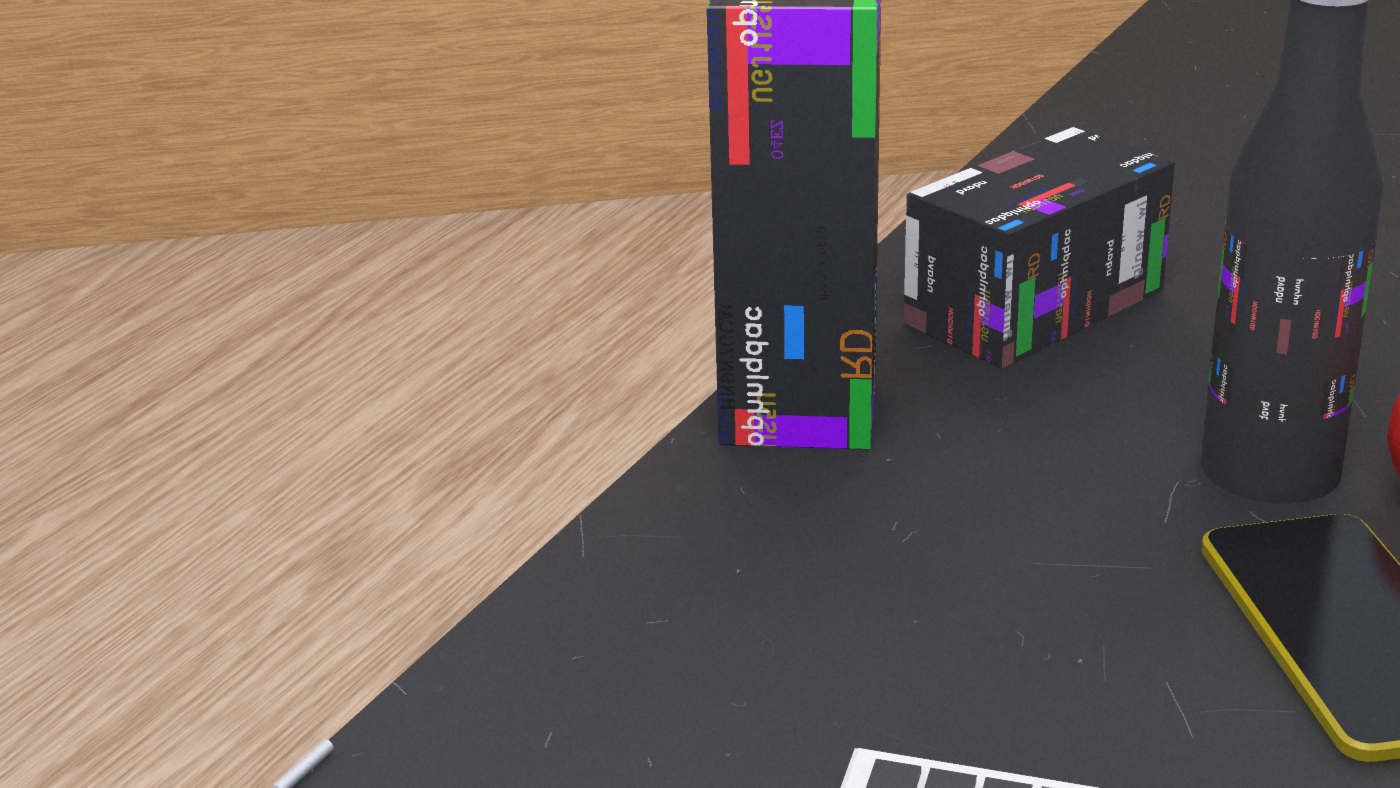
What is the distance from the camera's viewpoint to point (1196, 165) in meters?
1.187

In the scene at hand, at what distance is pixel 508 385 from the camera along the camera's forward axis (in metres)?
2.790

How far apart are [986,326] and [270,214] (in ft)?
7.988

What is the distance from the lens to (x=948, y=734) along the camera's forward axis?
2.420 feet

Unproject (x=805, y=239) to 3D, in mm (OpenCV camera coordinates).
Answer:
(45, -66, 867)

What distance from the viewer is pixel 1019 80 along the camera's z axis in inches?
131.68

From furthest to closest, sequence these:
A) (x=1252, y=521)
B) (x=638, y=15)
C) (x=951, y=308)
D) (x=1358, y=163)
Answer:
1. (x=638, y=15)
2. (x=951, y=308)
3. (x=1252, y=521)
4. (x=1358, y=163)

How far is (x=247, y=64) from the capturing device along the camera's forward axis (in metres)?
3.129

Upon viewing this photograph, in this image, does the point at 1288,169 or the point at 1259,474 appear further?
the point at 1259,474

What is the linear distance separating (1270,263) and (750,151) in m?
0.216

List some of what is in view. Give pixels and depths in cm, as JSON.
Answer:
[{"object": "phone", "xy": [1324, 619], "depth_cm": 77.9}]

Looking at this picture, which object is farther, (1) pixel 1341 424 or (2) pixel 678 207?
(2) pixel 678 207

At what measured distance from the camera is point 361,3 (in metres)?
3.112

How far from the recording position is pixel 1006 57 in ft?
10.897

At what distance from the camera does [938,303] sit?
99.6cm

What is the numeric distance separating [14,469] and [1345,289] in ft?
7.040

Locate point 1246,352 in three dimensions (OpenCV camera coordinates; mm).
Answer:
(226, -17, 842)

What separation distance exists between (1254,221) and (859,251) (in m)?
0.163
